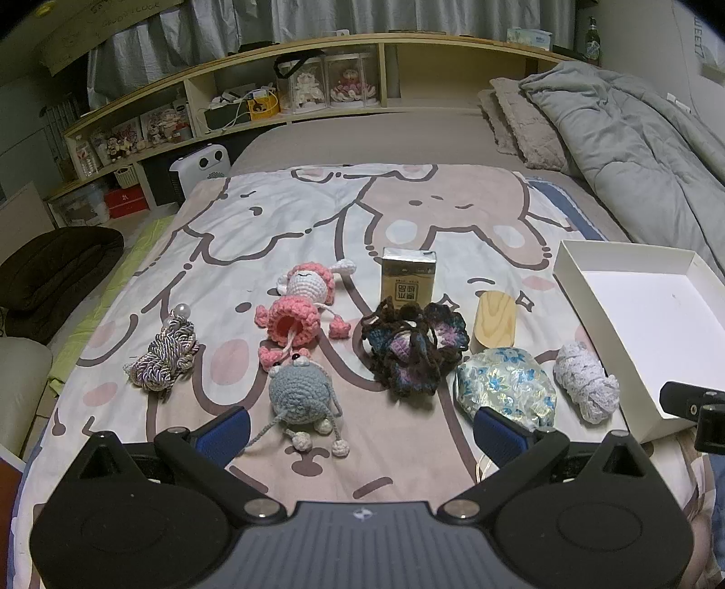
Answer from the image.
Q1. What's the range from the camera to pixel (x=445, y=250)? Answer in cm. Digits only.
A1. 45

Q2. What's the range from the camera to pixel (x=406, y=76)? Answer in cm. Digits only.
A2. 110

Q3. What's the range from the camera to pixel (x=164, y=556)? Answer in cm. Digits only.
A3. 4

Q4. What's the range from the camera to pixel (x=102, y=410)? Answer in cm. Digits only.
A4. 27

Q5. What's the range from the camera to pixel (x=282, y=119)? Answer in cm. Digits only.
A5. 103

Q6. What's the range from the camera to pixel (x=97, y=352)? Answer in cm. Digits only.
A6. 32

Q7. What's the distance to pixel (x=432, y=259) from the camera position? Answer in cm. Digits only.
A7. 32

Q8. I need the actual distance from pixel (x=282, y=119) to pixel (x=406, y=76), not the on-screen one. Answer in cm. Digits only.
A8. 55

